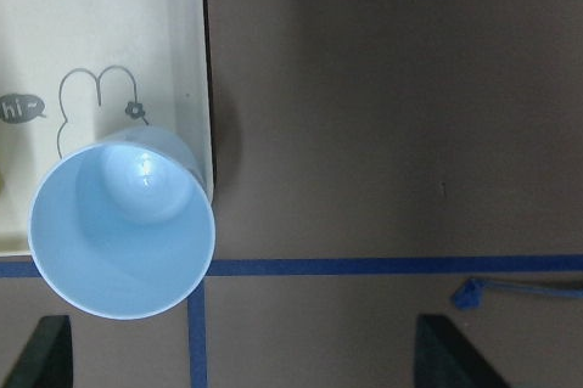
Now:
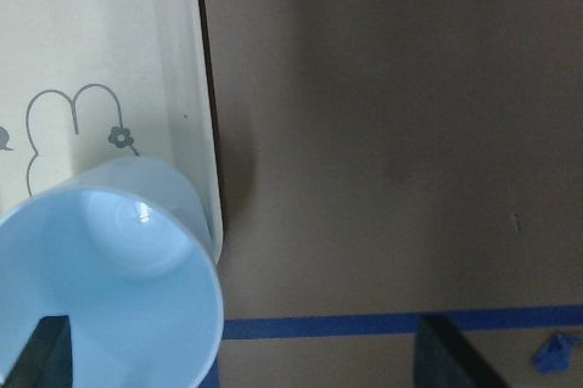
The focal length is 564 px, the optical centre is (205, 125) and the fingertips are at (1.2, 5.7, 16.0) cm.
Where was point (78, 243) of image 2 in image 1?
[99, 194]
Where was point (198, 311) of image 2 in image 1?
[192, 244]
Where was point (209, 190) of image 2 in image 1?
[204, 155]
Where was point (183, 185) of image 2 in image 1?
[185, 149]
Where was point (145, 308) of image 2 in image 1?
[150, 245]
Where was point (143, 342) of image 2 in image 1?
[148, 267]
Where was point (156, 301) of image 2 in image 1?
[159, 240]
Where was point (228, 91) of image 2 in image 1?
[223, 75]
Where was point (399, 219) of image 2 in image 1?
[356, 183]
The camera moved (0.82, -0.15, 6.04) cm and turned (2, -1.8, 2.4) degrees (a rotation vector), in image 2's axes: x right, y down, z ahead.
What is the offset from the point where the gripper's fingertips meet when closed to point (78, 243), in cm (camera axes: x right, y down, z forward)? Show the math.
Match in image 1: (99, 194)
Lens distortion: small
Corrected for the turn = (99, 194) rotated by (-2, 1.8, -2.4) degrees = (120, 218)
Shift in x = 120 − 78 = 42 px
Pixels from centre = 120 − 205 = -85 px
Depth = (focal length × move right − pixels from centre × move ahead) / shift = (564 × 0.82 − (-85) × 6.04) / 42 = (462.48 − (-513.4)) / 42 = 975.88 / 42 = 23.2 cm
Right of the camera = (x − centre x) × depth / focal length = (78 − 205) × 23.2 / 564 = -5.2 cm
Down from the camera = (y − centre y) × depth / focal length = (243 − 125) × 23.2 / 564 = 4.9 cm
Offset = (right, down, depth) − fingertips = (-5.2, 4.9, 23.2) − (1.2, 5.7, 16.0) = (-6.4, -0.8, 7.2) cm
If I closed now, would that point be between the fingertips? no
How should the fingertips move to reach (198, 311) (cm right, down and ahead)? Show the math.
Match in image 1: (192, 244)
Lens distortion: small
Corrected for the turn = (192, 244) rotated by (-2, 1.8, -2.4) degrees = (215, 265)
Shift in y = 265 − 311 = -46 px
Pixels from centre = 265 − 125 = 140 px
Depth = (focal length × move down − pixels from centre × move ahead) / shift = (564 × (-0.15) − 140 × 6.04) / (-46) = (-84.6 − 845.6) / (-46) = -930.2 / (-46) = 20.2 cm
Right of the camera = (x − centre x) × depth / focal length = (198 − 205) × 20.2 / 564 = -0.3 cm
Down from the camera = (y − centre y) × depth / focal length = (311 − 125) × 20.2 / 564 = 6.7 cm
Offset = (right, down, depth) − fingertips = (-0.3, 6.7, 20.2) − (1.2, 5.7, 16.0) = (-1.5, 1.0, 4.2) cm
If I closed now, would that point be between the fingertips? no
